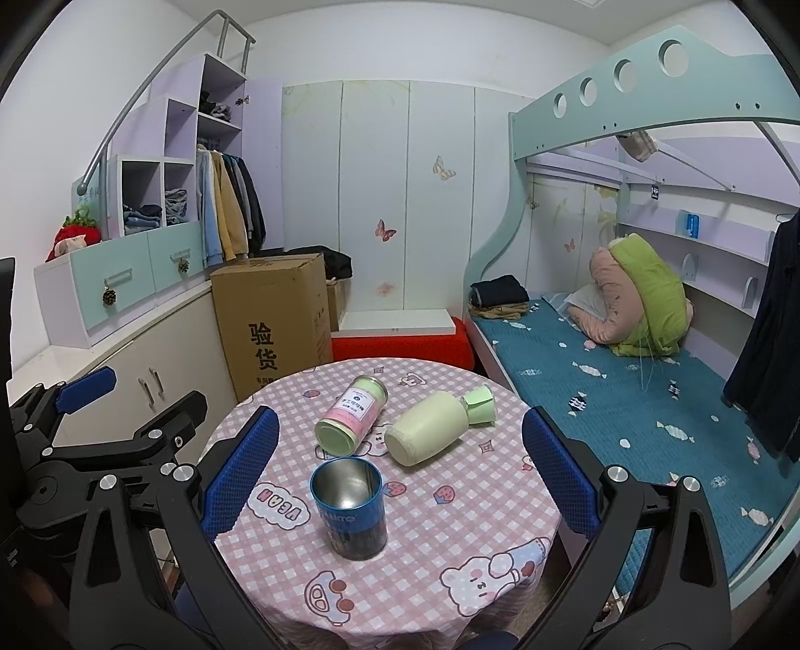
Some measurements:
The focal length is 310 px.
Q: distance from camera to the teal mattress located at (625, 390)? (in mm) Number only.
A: 989
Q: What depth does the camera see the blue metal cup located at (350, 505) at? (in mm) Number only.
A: 248
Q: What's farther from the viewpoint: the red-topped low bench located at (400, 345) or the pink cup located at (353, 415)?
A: red-topped low bench
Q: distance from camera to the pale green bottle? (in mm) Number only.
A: 403
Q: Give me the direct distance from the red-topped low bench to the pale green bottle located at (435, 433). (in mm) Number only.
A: 1248
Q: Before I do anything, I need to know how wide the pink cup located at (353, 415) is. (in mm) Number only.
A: 66
